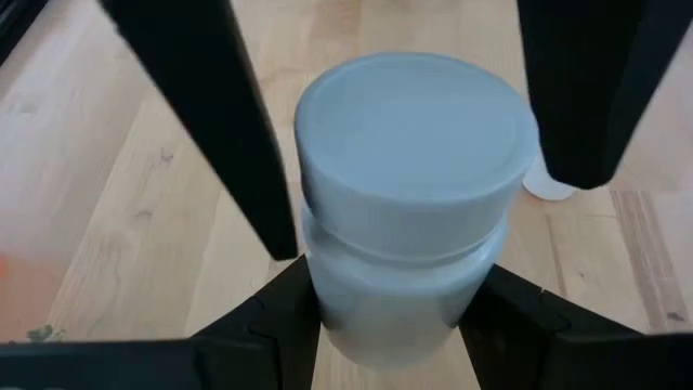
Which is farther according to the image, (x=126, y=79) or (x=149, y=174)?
(x=126, y=79)

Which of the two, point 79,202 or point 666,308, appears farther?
point 79,202

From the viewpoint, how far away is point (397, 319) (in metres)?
0.065

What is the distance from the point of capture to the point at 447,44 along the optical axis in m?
0.321

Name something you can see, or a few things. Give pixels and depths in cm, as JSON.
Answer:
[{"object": "white pill bottle", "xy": [406, 195], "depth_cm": 4.2}, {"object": "cap", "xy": [417, 130], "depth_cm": 5.0}]

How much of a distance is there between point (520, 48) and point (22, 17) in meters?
0.496

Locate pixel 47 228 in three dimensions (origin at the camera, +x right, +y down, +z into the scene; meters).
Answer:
(-0.224, 0.021, 0.257)

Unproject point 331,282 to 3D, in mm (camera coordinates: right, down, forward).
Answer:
(-3, 15, 63)

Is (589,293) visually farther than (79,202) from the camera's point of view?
No

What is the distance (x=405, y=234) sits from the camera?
47 millimetres

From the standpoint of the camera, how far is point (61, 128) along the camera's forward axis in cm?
30.0

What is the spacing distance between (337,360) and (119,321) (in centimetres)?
14.3

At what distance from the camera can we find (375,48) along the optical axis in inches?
12.74

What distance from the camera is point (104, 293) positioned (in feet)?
0.764

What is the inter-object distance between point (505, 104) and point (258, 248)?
0.213 meters

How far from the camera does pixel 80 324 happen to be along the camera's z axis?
224mm

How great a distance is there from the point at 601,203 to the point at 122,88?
404 mm

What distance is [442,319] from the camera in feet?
0.228
